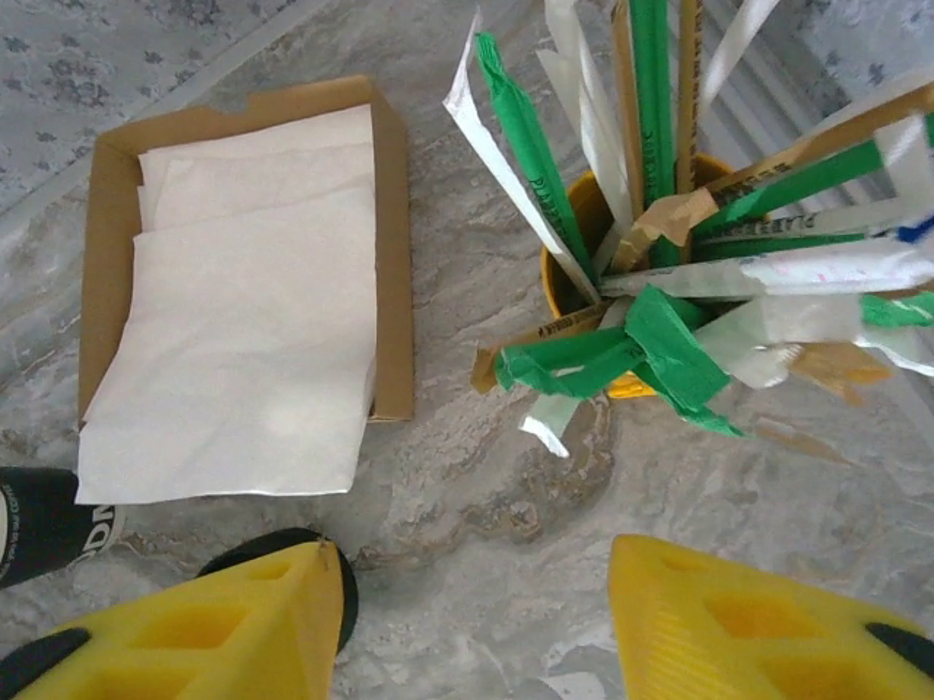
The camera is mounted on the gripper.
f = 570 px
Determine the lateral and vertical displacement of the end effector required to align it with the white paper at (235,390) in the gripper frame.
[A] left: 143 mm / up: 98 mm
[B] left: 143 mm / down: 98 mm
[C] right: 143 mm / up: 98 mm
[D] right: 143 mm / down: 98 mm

B

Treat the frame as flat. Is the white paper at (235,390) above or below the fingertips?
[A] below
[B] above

B

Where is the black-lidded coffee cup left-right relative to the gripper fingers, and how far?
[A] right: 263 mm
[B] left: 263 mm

B

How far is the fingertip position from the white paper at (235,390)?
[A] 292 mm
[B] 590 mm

A

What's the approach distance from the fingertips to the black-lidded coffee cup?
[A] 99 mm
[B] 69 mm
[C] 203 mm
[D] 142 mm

C

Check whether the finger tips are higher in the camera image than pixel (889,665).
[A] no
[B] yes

B

